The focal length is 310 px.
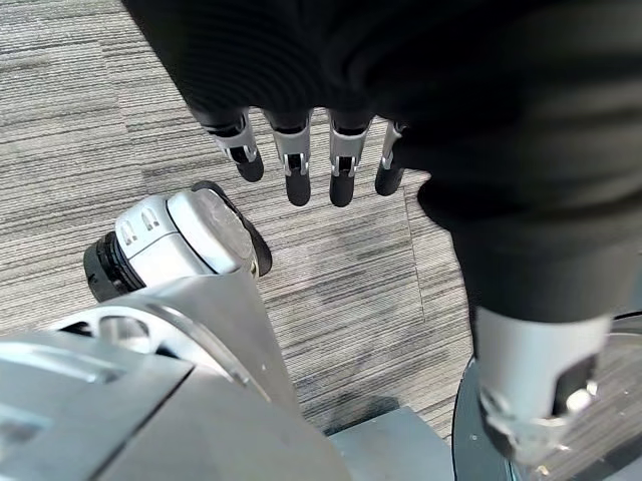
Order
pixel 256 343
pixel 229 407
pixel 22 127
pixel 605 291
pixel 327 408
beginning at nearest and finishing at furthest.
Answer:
pixel 605 291
pixel 229 407
pixel 256 343
pixel 22 127
pixel 327 408

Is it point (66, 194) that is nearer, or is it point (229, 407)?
point (229, 407)

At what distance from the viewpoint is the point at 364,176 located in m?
0.593

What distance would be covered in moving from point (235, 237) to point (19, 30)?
0.447 meters

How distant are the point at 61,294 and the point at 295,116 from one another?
536 mm

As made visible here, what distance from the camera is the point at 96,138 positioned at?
1.487 ft

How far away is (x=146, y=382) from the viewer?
0.292 feet

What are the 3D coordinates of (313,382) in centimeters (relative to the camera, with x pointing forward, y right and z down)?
(61.4, -2.8, 24.1)

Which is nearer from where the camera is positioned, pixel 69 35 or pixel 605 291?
pixel 605 291

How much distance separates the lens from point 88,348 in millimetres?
93

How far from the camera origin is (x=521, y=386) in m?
0.072

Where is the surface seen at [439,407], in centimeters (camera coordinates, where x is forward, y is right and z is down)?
(72.1, 25.5, 33.9)

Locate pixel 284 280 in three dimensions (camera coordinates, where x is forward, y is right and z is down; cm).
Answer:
(56.9, -7.8, 3.9)

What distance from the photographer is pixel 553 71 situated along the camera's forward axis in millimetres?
44

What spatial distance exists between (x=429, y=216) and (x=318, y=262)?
52.2 centimetres

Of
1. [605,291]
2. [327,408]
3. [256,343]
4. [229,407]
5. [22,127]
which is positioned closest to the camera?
[605,291]

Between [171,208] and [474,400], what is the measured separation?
0.458 m

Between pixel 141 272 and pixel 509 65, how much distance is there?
0.249 metres

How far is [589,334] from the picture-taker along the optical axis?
0.061 metres

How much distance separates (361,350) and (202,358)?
556mm

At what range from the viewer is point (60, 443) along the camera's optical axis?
64 mm

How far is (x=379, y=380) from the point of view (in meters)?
0.661

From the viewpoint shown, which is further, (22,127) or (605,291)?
(22,127)
